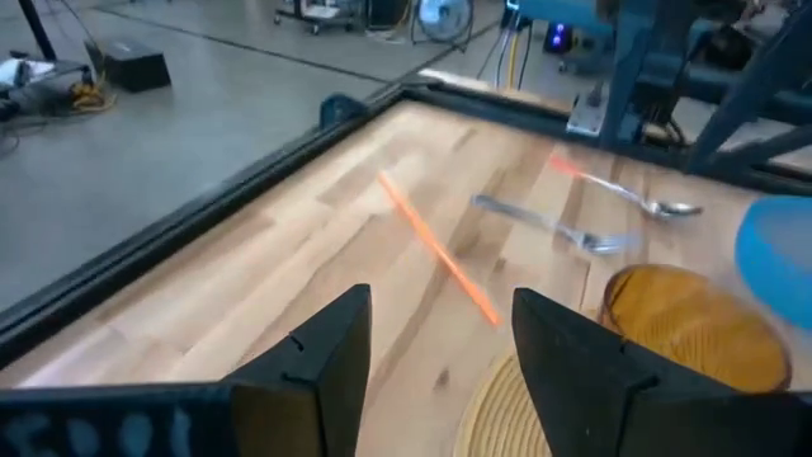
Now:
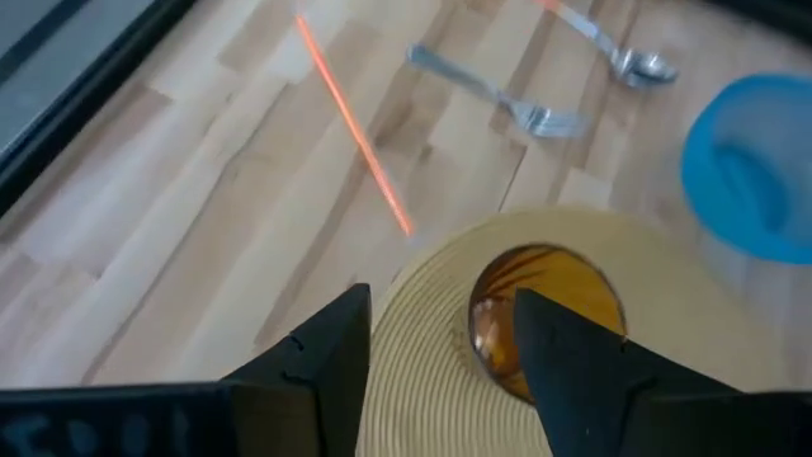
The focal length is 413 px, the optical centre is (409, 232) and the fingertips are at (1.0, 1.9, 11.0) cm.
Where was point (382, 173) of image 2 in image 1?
[464, 276]
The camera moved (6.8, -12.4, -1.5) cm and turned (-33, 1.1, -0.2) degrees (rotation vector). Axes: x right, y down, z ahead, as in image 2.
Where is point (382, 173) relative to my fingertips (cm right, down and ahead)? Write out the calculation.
Match in image 1: (464, 276)
Lens distortion: small
With the camera's turn undone = (464, 276) rotated by (33, -1.1, 0.2) degrees = (462, 23)
Shift in y = 23 - 173 = -150 px
Pixels from centre = 23 - 232 = -209 px
Depth = (focal length * move down - pixels from centre * move ahead) / shift = (413 * (-12.4) - (-209) * (-1.5)) / (-150) = (-5121.2 - 313.5) / (-150) = -5434.7 / (-150) = 36.2 cm
Right of the camera = (x - centre x) * depth / focal length = (382 - 409) * 36.2 / 413 = -2.4 cm
Down from the camera = (y - centre y) * depth / focal length = (173 - 232) * 36.2 / 413 = -5.2 cm
Offset = (right, down, depth) - fingertips = (-2.4, -5.2, 36.2) - (1.0, 1.9, 11.0) = (-3.4, -7.1, 25.2) cm
Would the fingertips close on that exact spot? no
